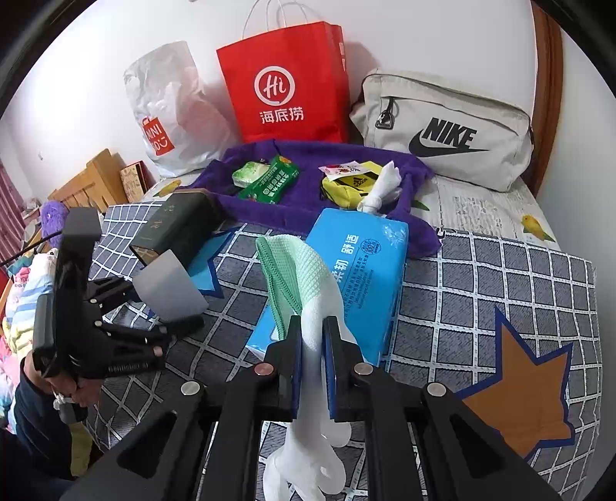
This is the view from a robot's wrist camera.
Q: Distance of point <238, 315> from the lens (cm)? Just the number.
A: 23.3
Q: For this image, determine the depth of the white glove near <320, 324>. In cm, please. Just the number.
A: 10.7
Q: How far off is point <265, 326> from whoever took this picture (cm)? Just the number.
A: 16.1
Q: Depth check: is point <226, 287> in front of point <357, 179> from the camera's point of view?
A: yes
